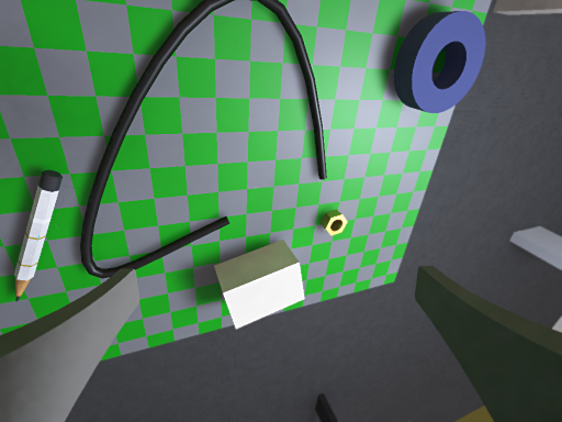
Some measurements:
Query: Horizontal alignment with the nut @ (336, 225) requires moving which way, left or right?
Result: right
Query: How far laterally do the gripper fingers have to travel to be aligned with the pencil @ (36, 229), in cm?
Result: left by 14.0cm
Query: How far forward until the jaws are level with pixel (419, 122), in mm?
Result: around 165mm
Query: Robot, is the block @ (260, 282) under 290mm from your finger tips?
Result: yes
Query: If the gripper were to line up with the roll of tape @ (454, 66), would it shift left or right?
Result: right
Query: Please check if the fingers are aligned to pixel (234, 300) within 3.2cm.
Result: no
